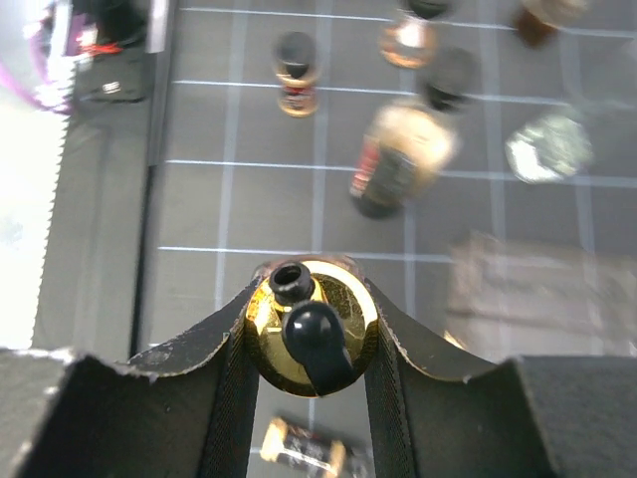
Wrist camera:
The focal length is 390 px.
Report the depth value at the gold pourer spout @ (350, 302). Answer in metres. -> 0.110
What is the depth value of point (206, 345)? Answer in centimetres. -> 8.2
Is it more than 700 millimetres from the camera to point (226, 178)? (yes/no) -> no
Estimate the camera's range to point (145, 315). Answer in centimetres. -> 43.3
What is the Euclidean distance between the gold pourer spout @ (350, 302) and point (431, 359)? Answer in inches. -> 1.5
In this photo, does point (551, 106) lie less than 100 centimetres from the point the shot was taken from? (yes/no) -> yes
